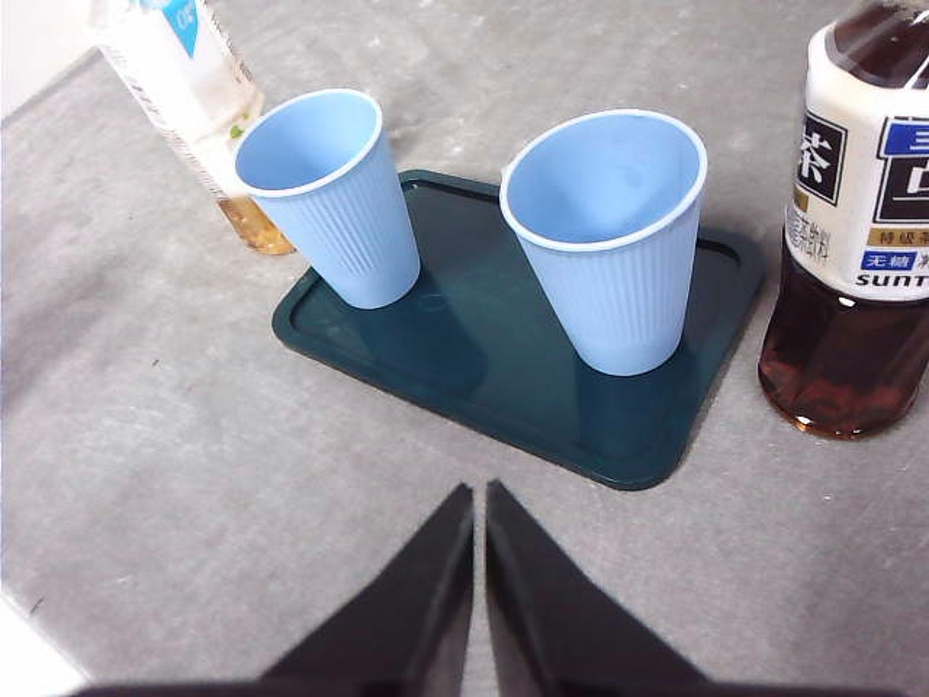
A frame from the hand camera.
If I tell you to grab whichever is farther left in the image, which do you take, the bottle located at column 169, row 50 or the cup?
[1] the cup
[2] the bottle
Answer:
[2] the bottle
After a quarter turn to the right, which edge would the bottle located at column 169, row 50 be closer to, the bottom or top?
[1] top
[2] bottom
Answer:
[1] top
Ranking the objects by how close they appear to the image's bottom edge, closest first, does the cup rank above the bottle located at column 169, row 50?
[1] yes
[2] no
Answer:
[1] yes
